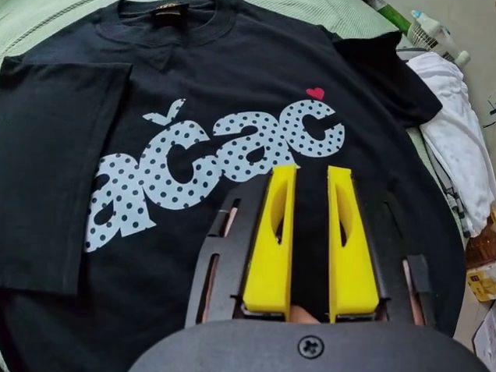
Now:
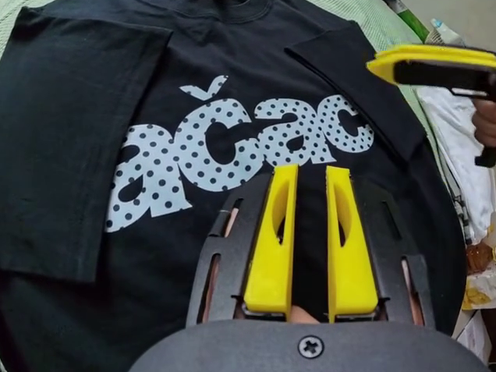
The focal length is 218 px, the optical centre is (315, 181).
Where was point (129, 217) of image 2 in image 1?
[103, 238]
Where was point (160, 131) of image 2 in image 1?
[127, 158]
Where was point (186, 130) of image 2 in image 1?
[150, 155]
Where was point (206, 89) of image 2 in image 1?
[165, 114]
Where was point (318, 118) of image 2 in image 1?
[280, 127]
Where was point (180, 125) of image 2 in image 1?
[144, 151]
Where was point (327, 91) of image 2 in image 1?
[290, 98]
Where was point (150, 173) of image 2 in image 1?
[119, 198]
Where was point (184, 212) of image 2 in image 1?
[149, 231]
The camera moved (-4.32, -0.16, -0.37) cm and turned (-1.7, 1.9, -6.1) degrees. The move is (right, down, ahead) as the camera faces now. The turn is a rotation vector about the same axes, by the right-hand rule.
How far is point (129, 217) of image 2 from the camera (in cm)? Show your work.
Same point in image 1: (103, 238)
Lens distortion: too large to triangulate
Depth by eye ≈ 11.6 cm
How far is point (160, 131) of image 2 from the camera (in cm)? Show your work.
Same point in image 1: (127, 158)
Lens distortion: too large to triangulate
Depth by eye ≈ 14.8 cm
